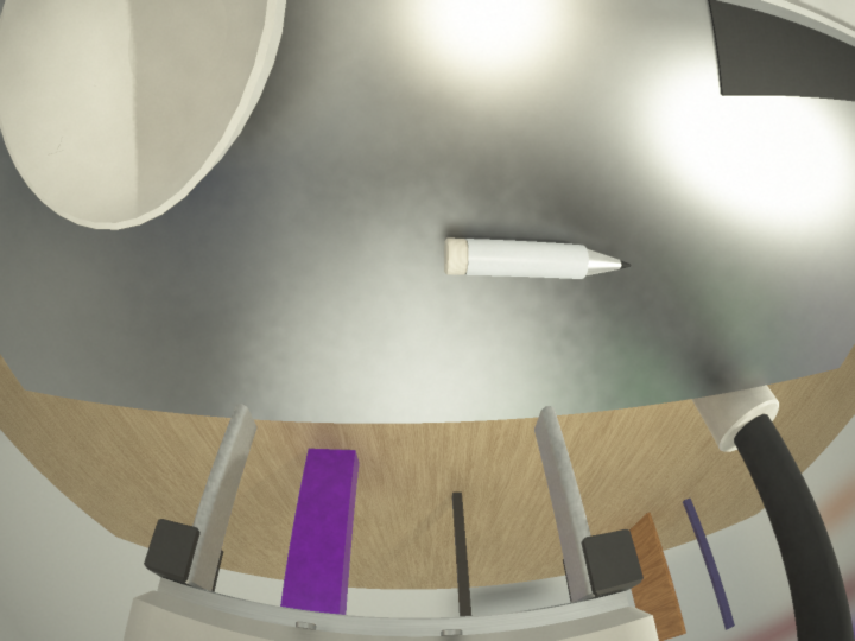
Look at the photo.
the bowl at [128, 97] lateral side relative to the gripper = left
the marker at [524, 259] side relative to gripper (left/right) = right
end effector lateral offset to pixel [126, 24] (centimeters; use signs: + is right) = -13.6
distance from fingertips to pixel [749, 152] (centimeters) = 25.2
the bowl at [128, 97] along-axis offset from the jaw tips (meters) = 0.087
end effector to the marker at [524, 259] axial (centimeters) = 7.6
